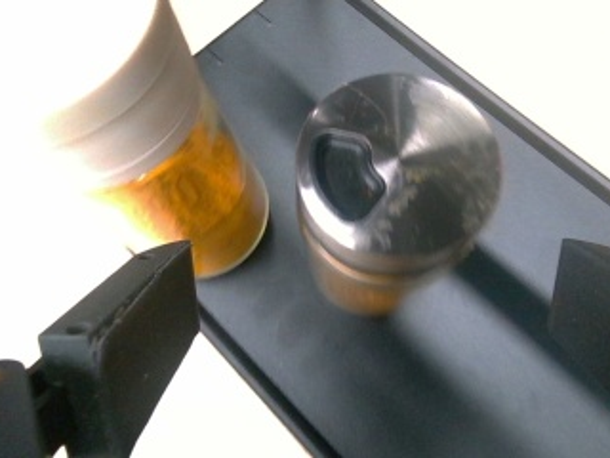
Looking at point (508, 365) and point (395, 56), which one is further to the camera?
point (395, 56)

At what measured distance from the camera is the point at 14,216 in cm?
28.1

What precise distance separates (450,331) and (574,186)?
4.95 inches

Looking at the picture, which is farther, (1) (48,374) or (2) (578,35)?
(2) (578,35)

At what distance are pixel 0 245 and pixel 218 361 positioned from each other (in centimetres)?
16.2

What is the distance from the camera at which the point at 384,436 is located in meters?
0.217

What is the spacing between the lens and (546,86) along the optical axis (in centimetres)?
27.5

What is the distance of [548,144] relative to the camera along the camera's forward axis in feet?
0.849

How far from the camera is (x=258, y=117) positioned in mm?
283

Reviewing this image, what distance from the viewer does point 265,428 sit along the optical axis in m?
0.225

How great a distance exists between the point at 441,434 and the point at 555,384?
0.227 feet

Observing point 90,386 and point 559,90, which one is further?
point 559,90

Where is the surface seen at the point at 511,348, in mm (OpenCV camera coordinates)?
(117, 67, 225)

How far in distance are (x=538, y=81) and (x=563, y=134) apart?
44 millimetres

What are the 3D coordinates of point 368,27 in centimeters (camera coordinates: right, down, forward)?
(4.7, -14.8, 30.0)

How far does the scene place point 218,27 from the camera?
30.9 centimetres

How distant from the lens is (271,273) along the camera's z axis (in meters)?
0.249
